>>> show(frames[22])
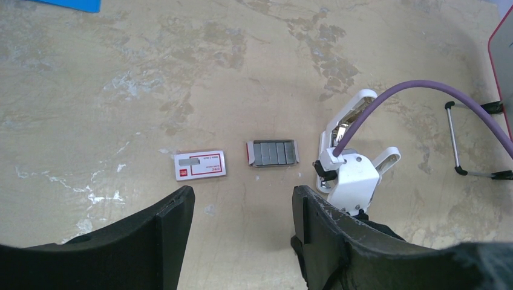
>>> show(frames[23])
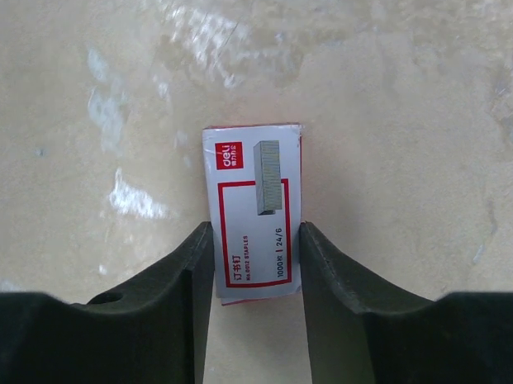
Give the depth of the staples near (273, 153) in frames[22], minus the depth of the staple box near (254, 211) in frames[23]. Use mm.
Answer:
270
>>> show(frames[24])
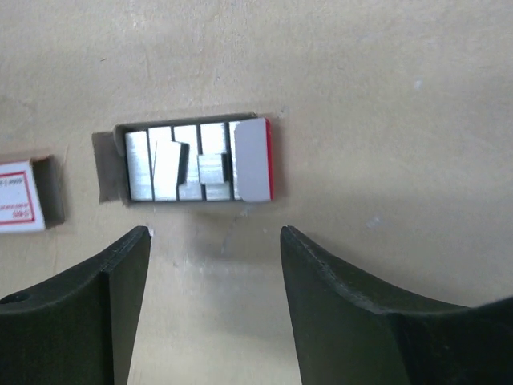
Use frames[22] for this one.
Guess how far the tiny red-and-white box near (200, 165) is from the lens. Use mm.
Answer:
363
